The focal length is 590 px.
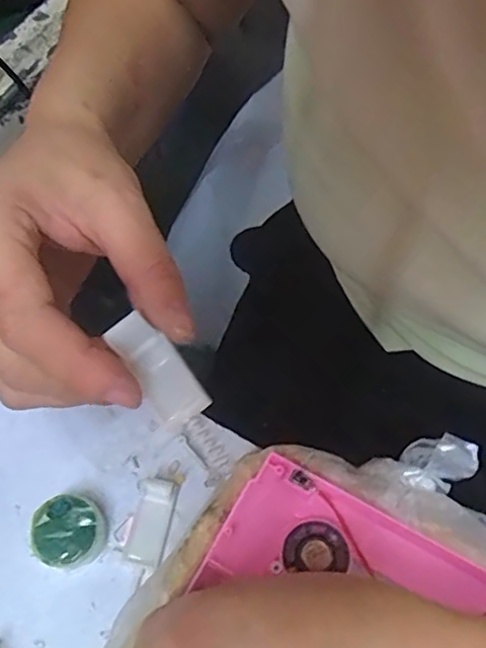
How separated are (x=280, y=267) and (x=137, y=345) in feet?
1.106

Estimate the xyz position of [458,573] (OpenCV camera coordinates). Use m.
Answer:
(0.092, 0.107, 0.250)

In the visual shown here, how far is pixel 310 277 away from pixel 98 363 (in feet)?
1.199

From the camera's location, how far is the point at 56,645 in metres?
0.268

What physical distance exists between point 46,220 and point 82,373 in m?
0.058

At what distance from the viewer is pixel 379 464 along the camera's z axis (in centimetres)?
28.2

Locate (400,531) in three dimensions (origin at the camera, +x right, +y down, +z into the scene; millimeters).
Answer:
(70, 92, 259)

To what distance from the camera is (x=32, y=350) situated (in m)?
0.184

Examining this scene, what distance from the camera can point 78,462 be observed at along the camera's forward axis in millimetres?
308

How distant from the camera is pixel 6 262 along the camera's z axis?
0.187 m

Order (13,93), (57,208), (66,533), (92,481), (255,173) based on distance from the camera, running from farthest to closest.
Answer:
(255,173), (13,93), (92,481), (66,533), (57,208)

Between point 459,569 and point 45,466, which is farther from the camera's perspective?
point 45,466

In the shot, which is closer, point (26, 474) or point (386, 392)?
point (26, 474)

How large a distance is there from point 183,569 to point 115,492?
0.230 ft

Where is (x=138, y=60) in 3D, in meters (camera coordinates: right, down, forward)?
(-0.055, -0.138, 0.314)

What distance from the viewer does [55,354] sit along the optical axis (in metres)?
0.185

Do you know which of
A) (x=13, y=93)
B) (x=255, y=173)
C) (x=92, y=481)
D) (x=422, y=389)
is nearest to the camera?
(x=92, y=481)

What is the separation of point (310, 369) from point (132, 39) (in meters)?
0.311

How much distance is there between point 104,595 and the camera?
0.910ft

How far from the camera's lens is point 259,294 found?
530 mm

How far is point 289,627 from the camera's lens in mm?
161

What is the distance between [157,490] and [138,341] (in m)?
0.119
